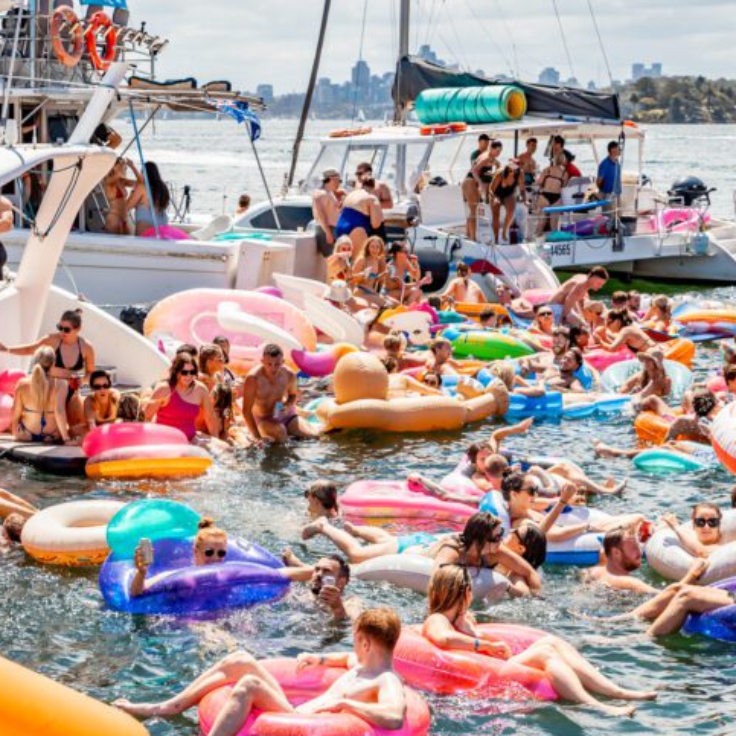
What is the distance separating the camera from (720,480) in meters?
12.7

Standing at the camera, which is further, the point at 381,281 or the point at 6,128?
the point at 381,281

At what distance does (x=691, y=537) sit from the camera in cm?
1007

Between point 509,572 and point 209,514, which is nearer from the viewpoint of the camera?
point 509,572

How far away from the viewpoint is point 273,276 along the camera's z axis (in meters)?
19.1

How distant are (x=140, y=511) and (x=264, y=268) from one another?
958 cm

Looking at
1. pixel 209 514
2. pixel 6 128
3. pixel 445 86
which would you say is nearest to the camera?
pixel 209 514

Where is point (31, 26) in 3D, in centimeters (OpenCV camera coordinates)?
(-400, -406, 1693)

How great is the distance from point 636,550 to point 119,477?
4.64 metres

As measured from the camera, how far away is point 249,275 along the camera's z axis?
19.0 metres

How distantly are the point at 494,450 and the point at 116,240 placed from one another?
8335 millimetres

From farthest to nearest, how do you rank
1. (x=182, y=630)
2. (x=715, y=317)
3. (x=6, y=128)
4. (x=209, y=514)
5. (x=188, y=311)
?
(x=715, y=317)
(x=188, y=311)
(x=6, y=128)
(x=209, y=514)
(x=182, y=630)

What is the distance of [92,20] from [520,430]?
738 cm

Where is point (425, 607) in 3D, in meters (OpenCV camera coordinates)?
(0.38, 1.58, 9.45)

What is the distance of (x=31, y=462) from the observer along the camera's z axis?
41.6 ft

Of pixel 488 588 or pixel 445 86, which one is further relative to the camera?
pixel 445 86

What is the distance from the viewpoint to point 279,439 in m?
13.9

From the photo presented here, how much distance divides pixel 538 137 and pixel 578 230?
4400 mm

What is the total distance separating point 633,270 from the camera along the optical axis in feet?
83.5

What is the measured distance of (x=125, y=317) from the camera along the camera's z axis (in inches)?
694

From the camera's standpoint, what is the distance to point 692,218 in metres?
26.8

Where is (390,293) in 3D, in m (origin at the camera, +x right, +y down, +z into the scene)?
(0.32, -1.05, 20.06)

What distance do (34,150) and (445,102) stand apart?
12714mm
